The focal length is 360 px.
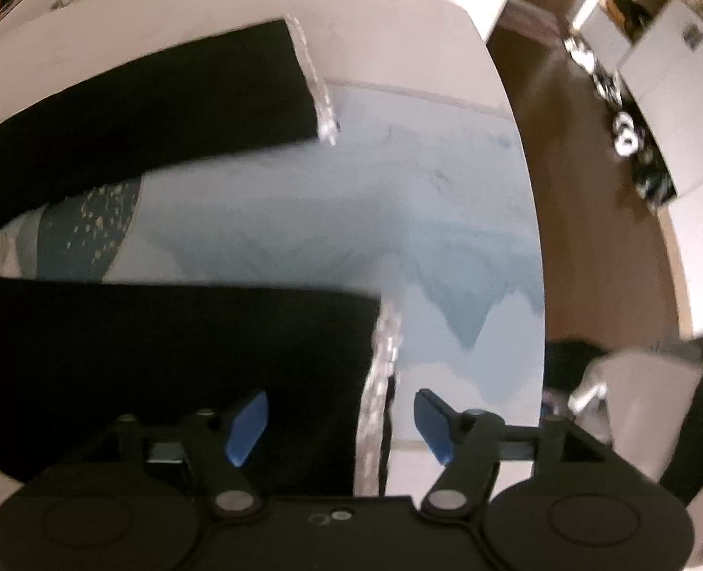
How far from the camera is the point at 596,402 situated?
1.098 feet

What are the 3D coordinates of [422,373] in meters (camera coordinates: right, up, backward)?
(0.043, -0.052, -0.211)

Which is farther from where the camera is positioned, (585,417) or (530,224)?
(585,417)

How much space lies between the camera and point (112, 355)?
17.6 centimetres

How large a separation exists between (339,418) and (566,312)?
3.849 ft

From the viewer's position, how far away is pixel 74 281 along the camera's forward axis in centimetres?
18.9

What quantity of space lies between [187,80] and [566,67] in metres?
2.30

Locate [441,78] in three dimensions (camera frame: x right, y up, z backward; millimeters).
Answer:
(84, 194, -292)

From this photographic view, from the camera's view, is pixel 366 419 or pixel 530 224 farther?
pixel 530 224

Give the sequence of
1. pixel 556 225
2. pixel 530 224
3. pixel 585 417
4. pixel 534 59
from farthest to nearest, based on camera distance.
pixel 534 59 → pixel 556 225 → pixel 585 417 → pixel 530 224

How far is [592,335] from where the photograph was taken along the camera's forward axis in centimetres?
108.0

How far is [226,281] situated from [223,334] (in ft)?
0.12

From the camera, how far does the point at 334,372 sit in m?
0.19

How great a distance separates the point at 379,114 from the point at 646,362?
0.39 m

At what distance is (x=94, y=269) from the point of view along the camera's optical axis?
20.2 cm

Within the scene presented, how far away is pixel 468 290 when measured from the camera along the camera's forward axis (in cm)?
23.1

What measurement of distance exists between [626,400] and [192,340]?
0.42m

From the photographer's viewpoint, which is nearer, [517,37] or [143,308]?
[143,308]

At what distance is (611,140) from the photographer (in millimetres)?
1457

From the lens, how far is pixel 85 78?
0.819 feet

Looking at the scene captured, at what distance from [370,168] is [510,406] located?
0.616 ft

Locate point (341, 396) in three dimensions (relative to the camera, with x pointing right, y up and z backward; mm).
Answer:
(-5, -59, -188)

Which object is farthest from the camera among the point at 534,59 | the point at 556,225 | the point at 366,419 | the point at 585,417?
the point at 534,59
